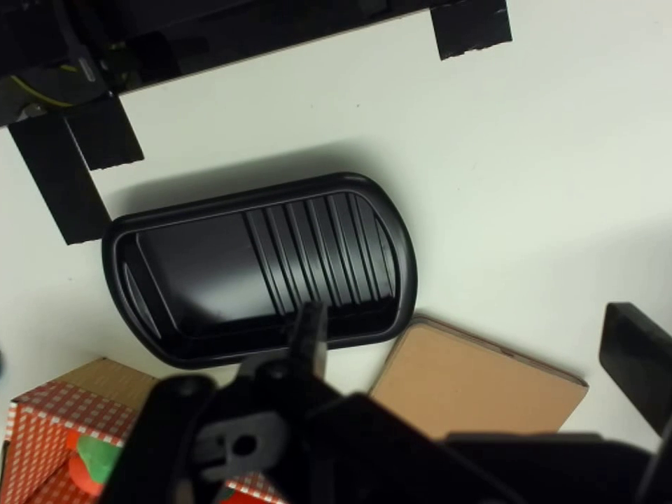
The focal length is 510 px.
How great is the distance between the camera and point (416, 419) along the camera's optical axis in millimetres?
506

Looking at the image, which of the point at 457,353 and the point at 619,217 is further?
the point at 457,353

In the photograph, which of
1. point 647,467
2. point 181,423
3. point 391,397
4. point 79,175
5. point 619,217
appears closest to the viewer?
point 647,467

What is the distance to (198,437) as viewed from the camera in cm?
9.6

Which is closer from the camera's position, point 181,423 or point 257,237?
point 181,423

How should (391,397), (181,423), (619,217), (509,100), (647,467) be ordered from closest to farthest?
(647,467), (181,423), (509,100), (619,217), (391,397)

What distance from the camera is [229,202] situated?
1.323ft

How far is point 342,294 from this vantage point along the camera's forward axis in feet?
1.50

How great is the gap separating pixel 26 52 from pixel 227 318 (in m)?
0.27

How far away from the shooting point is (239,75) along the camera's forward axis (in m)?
0.39

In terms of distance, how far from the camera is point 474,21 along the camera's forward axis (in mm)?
352

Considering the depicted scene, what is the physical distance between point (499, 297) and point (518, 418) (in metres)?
0.14

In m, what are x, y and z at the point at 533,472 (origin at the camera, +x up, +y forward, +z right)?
(-0.038, 0.086, 0.034)

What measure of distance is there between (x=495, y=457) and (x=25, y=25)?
0.46 meters

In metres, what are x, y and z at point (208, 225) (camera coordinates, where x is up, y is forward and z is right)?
(0.022, 0.444, -0.108)

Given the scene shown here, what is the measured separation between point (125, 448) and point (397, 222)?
0.32 m

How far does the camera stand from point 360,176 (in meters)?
0.39

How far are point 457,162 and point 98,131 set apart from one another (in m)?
0.29

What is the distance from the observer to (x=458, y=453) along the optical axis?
0.09 m

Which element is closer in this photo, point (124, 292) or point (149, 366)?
point (124, 292)

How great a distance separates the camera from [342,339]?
437 millimetres

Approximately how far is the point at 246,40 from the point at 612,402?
0.46 m

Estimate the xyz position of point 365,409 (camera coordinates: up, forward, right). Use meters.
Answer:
(-0.029, 0.095, 0.006)
